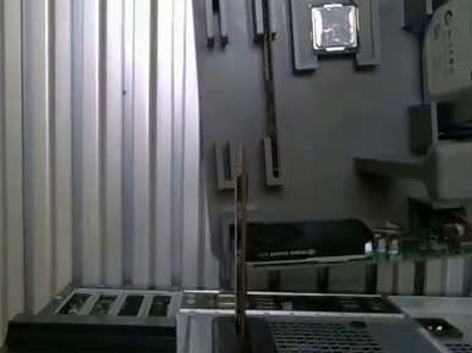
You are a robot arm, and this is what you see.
* **the square processor width, estimated:** 34 mm
* **camera depth of the square processor:** 355 mm
